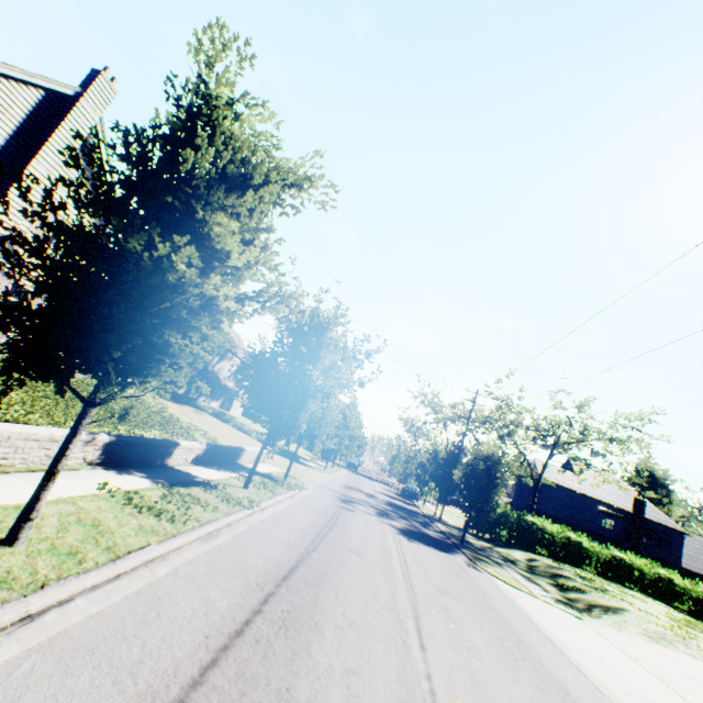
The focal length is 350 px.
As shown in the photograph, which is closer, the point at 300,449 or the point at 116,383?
the point at 116,383

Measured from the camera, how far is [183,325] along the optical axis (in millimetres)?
4789

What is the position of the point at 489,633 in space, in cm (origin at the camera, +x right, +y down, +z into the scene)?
(319, 652, 813)

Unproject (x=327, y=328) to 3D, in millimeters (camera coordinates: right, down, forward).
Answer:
(-918, -875, 13664)

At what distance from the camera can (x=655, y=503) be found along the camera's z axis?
69.4 m

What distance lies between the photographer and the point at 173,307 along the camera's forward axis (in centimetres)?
425

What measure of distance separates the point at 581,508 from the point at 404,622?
43251 millimetres

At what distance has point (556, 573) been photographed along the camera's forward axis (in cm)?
2219

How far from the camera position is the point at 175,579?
17.1 feet

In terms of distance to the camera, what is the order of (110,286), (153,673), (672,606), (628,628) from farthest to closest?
1. (672,606)
2. (628,628)
3. (110,286)
4. (153,673)

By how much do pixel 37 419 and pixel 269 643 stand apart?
10289 mm

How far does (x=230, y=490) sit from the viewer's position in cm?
1130

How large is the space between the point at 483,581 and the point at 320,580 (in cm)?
926

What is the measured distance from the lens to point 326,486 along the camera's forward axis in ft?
75.8

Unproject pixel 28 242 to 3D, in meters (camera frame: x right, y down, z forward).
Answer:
(-3.39, -1.15, 3.69)

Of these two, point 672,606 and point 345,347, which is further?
point 345,347

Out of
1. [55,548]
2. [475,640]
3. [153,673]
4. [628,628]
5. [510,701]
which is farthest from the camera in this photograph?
[628,628]

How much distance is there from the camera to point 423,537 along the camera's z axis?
715 inches

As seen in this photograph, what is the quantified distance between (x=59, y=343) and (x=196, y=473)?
898 centimetres

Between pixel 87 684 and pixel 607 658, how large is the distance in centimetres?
1280

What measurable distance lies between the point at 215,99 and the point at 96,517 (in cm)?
697

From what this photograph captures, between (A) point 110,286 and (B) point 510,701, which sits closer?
(A) point 110,286

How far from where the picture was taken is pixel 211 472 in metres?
12.8
